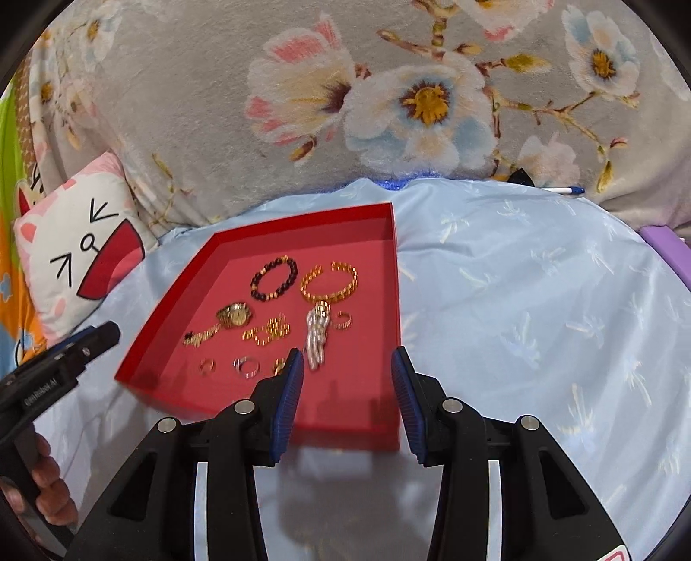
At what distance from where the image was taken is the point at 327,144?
0.360 m

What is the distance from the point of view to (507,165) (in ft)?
1.103

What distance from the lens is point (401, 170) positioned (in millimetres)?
380

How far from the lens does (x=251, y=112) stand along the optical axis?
0.318m

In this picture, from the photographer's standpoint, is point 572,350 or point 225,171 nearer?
point 572,350

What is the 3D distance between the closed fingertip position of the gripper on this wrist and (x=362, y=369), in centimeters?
7.0

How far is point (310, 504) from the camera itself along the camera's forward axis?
0.123m

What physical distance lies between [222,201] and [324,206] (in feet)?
0.733

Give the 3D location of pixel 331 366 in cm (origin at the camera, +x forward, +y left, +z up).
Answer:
(20.2, 1.2, -5.9)

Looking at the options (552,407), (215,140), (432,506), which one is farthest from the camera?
(215,140)

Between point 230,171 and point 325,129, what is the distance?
18.7 cm

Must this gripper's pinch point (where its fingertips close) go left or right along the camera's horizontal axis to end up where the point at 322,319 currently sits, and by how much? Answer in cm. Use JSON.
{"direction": "left", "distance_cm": 2.2}

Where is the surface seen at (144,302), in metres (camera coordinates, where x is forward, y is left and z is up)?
(0.327, 0.314, -0.019)

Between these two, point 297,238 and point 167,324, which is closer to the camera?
point 167,324

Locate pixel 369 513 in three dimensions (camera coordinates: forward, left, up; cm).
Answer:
(11.5, -1.3, -13.0)

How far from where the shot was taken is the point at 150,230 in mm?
493

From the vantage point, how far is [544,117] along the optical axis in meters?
0.245

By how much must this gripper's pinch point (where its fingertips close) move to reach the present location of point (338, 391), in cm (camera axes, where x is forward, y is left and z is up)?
(5.6, 0.8, -3.7)

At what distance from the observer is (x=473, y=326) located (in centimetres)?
20.1

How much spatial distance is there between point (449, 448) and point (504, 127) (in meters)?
0.410

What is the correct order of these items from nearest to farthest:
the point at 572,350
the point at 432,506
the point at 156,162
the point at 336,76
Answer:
the point at 432,506, the point at 572,350, the point at 336,76, the point at 156,162

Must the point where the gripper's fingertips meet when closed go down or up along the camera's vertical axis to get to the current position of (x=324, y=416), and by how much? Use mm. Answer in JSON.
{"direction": "down", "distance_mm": 52}

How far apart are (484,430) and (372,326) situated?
162 mm

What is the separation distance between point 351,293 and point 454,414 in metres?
0.190

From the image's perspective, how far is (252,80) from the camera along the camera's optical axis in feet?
0.903

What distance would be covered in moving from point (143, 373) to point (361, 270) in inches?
9.88

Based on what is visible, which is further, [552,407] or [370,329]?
[370,329]
